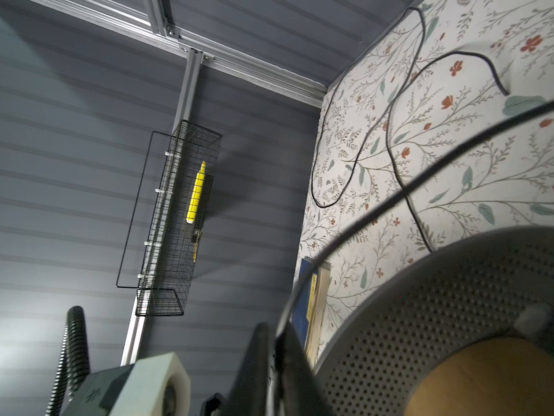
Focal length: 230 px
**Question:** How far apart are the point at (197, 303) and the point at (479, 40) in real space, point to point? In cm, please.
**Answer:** Straight line: 70.8cm.

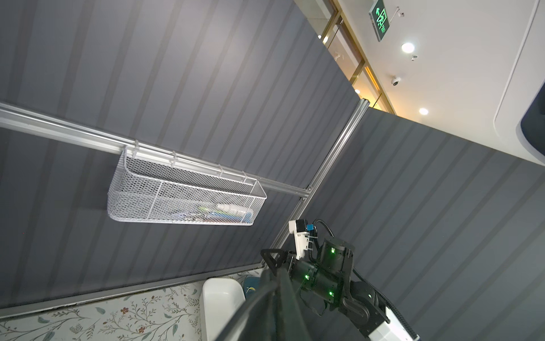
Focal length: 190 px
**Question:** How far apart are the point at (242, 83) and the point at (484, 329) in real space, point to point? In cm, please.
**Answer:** Straight line: 92.2cm.

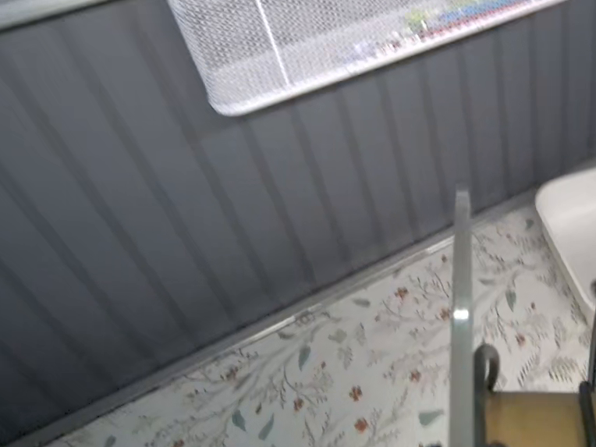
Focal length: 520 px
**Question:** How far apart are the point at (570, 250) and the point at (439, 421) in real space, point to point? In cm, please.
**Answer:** Straight line: 28.8cm.

